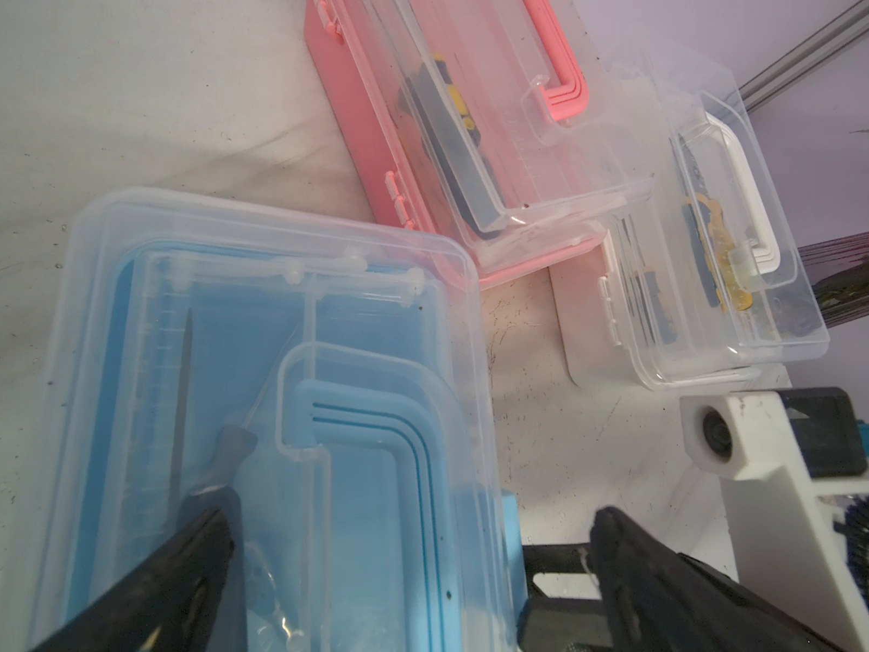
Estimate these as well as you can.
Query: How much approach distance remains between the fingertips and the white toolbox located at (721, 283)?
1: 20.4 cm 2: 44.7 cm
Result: 1
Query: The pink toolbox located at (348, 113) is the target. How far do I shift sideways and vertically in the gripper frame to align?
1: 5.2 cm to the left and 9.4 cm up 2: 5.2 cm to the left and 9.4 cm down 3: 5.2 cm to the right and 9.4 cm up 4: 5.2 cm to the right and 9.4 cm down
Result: 1
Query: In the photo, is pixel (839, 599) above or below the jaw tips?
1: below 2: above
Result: 1
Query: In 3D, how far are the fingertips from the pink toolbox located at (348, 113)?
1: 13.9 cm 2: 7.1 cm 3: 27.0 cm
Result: 3
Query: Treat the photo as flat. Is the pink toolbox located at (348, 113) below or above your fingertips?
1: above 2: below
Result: 1
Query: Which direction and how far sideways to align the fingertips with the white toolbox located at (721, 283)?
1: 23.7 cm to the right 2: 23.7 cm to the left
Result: 1
